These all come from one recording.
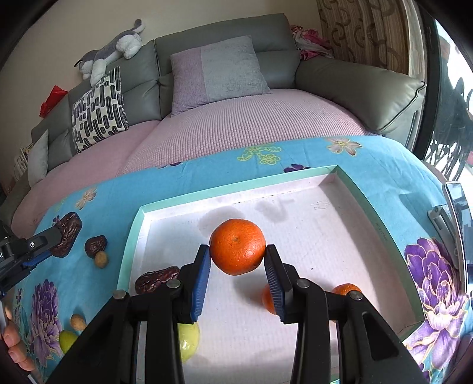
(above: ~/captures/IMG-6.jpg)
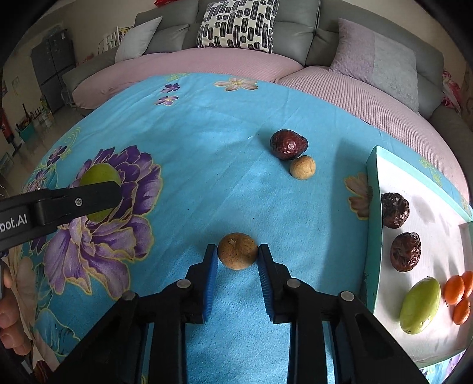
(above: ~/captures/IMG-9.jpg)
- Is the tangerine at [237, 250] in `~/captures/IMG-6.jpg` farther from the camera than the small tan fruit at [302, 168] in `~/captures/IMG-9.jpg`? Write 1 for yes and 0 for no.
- 0
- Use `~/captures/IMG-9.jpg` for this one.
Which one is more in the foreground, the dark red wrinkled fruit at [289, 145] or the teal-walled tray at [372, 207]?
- the teal-walled tray
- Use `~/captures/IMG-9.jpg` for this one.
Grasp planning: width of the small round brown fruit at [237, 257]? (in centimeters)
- 2.5 centimetres
